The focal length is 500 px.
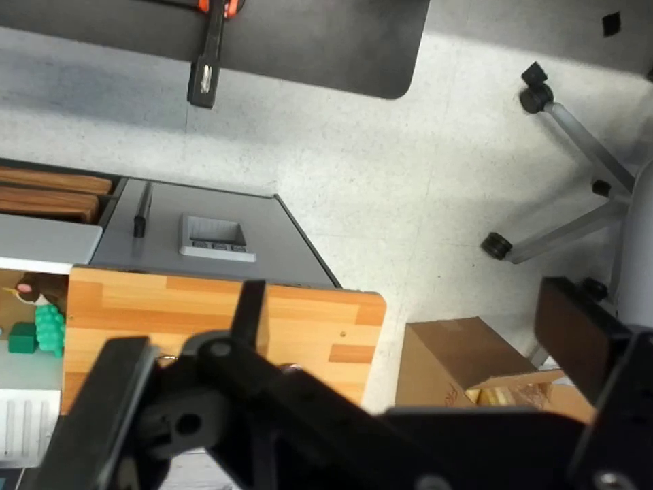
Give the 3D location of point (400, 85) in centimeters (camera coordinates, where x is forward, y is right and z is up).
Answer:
(47.9, 7.1, 15.3)

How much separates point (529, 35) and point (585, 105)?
0.25 m

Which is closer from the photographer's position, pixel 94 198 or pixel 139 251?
pixel 139 251

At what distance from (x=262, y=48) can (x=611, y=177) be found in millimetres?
1081

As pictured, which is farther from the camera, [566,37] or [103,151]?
[566,37]

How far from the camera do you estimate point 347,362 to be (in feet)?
2.27

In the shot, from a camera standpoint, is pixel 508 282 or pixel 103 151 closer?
pixel 103 151

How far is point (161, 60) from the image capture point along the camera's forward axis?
101.5 cm

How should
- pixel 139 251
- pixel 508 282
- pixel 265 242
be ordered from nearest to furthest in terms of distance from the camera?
pixel 139 251
pixel 265 242
pixel 508 282

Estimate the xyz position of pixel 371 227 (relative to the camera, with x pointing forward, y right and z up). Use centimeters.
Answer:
(125.7, 11.4, 4.4)

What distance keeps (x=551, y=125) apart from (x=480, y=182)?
0.756 feet

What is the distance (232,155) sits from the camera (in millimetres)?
1113

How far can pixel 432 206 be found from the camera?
127.9cm

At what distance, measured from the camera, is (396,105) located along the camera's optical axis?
1.16m

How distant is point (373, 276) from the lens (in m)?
1.31

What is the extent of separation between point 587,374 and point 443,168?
3.822 feet

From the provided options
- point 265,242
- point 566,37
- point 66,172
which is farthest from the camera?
point 566,37

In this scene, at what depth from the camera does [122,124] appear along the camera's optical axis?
1.04 m

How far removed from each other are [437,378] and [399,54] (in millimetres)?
937

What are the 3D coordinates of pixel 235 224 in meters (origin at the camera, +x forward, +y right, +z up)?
(0.891, -0.162, 0.036)

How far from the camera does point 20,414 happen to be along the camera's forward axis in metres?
0.60

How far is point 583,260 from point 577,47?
0.59 meters

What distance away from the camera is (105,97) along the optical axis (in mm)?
1012
